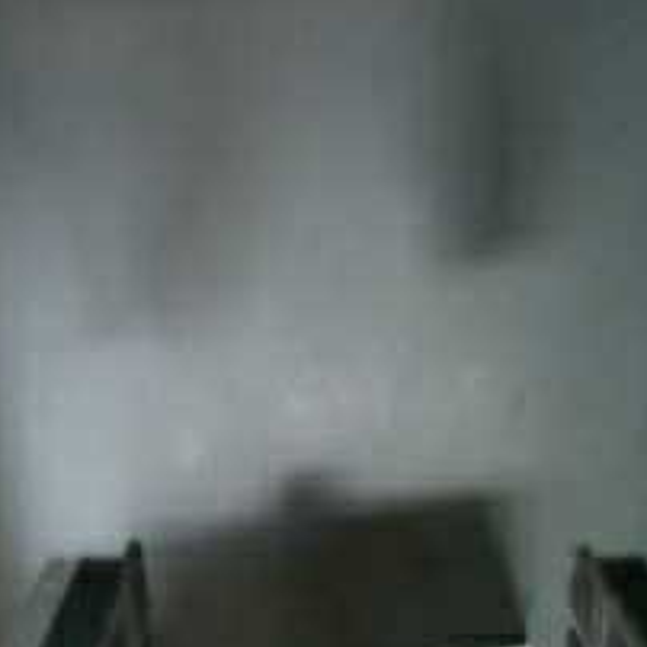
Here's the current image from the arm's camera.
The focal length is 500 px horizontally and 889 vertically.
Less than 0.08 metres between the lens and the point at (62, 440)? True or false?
false
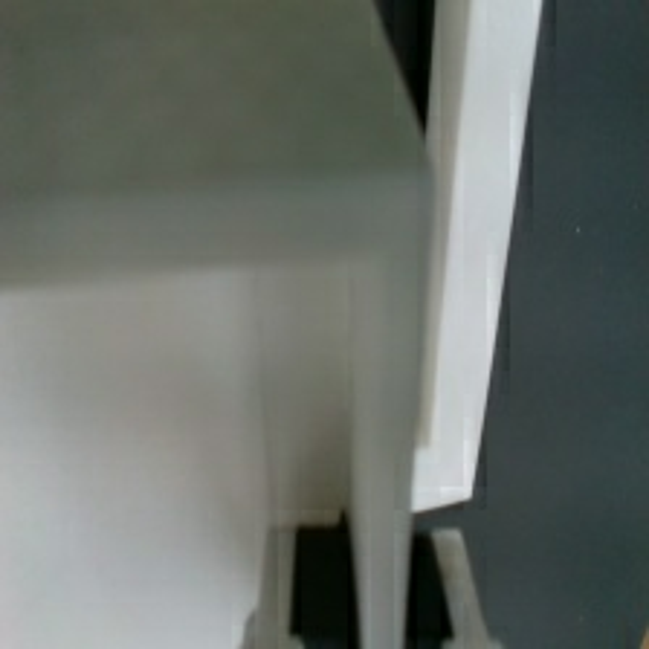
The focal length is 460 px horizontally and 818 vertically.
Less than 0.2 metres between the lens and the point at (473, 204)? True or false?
true
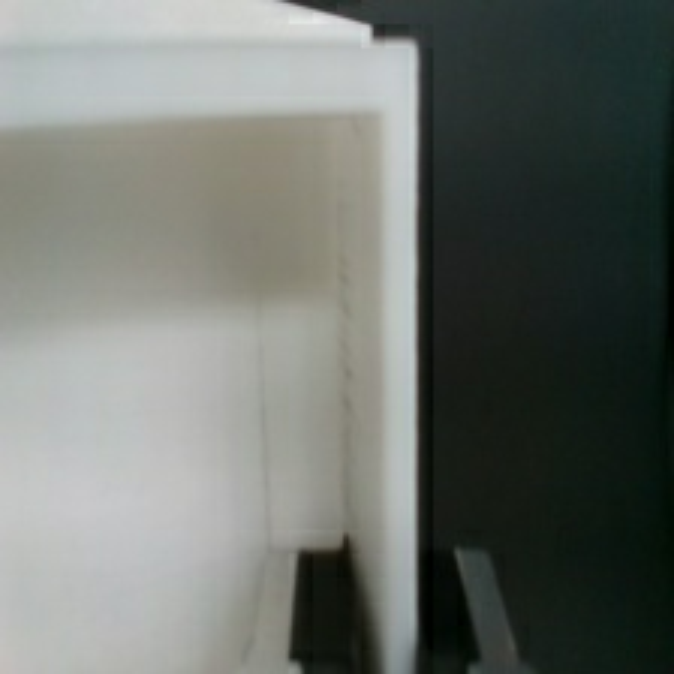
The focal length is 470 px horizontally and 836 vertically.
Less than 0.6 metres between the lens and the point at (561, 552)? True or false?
true
